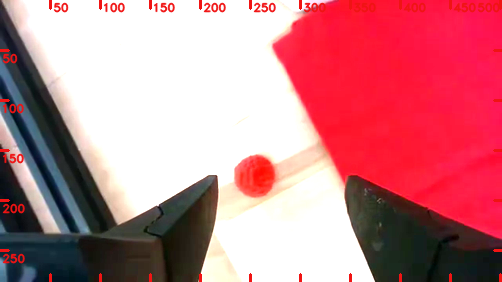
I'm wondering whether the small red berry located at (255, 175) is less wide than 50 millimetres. Yep
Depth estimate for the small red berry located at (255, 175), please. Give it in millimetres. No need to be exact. 131
